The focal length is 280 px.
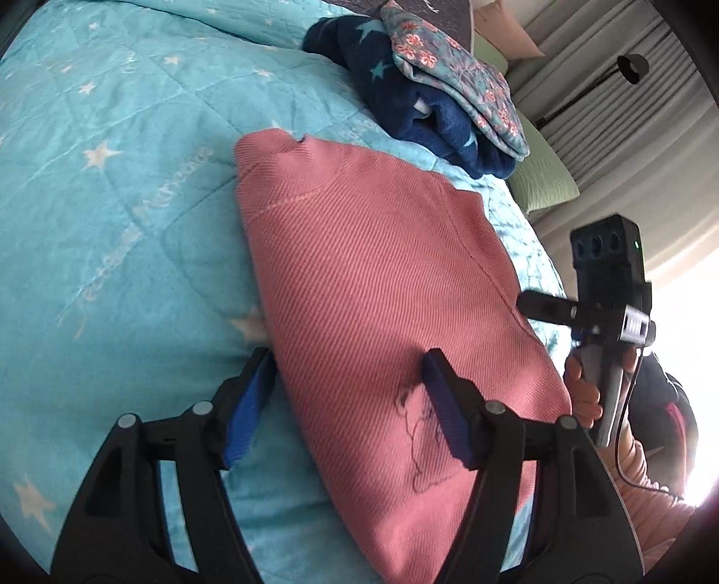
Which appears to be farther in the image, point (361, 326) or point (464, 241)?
point (464, 241)

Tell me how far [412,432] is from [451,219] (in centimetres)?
13.6

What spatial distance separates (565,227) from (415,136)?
1.062m

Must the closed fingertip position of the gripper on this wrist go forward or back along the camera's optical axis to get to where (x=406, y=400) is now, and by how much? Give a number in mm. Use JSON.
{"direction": "back", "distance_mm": 29}

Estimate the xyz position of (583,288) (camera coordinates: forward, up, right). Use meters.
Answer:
(0.185, -0.004, 0.216)

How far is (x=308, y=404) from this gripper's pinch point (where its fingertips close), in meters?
0.040

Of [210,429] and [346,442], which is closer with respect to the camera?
[210,429]

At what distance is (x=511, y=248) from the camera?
0.291m

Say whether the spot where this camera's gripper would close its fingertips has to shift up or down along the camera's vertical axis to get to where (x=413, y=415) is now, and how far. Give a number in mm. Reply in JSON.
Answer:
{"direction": "down", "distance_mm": 19}

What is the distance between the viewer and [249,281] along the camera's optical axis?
4.70 inches

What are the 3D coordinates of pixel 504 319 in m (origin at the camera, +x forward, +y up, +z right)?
(0.152, -0.022, 0.098)

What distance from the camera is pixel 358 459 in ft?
0.280

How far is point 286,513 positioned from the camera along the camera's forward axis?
0.265 ft

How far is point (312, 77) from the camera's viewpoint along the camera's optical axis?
0.236 meters

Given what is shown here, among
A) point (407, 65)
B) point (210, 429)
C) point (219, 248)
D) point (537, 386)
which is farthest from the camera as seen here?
point (407, 65)

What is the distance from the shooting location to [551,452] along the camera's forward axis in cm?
5.5

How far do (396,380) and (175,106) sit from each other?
8.66 inches

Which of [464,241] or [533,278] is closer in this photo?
[464,241]

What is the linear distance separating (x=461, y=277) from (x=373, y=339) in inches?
3.00

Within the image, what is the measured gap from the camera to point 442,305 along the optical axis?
135 millimetres

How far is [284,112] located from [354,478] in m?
0.238

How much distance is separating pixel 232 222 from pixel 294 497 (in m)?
0.129

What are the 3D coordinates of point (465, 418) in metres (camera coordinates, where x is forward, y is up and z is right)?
(0.071, -0.040, 0.035)

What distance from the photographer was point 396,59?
0.567 feet

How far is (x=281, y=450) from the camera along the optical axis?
0.094 meters

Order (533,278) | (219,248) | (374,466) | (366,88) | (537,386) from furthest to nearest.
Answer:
(533,278) > (366,88) > (537,386) > (219,248) > (374,466)

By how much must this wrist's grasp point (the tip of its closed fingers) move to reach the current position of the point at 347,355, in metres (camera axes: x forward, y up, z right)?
(-0.032, 0.009, 0.000)
